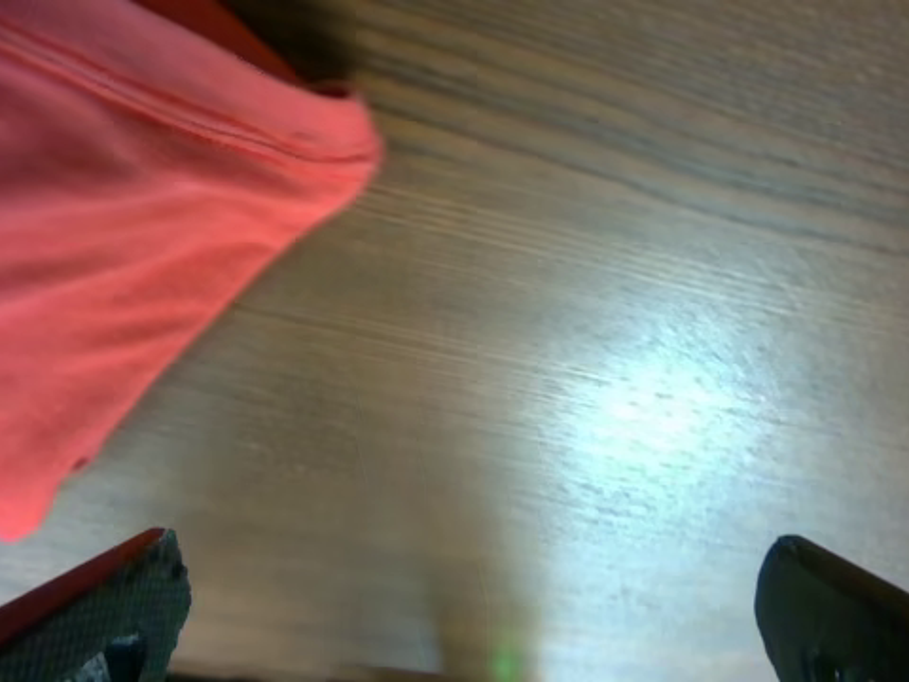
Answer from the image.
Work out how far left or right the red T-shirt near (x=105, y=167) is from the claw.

Left by 11.0 centimeters.

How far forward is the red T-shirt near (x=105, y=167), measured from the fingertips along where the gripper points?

11.3 centimeters.

